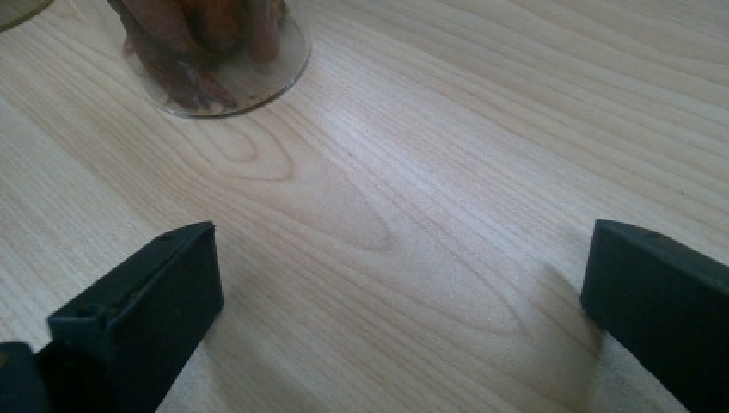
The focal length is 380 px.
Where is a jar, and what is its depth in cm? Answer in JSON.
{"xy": [214, 54], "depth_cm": 10.6}
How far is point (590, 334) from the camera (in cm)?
9.1
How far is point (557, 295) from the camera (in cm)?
9.6
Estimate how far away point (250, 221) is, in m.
0.106
